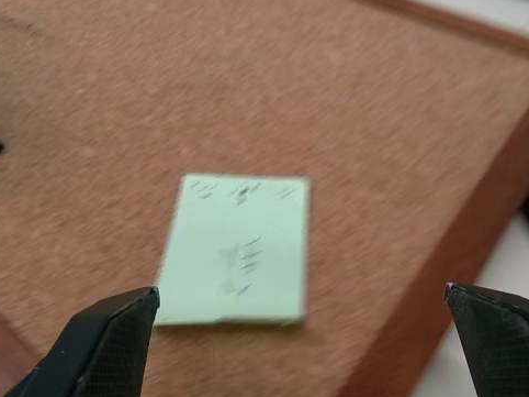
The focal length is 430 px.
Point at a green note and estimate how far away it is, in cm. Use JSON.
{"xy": [235, 257], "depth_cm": 15.3}
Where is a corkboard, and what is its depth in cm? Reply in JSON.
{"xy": [420, 117], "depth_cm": 19.6}
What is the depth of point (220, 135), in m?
0.189
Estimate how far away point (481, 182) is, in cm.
17.3
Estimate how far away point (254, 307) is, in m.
0.142
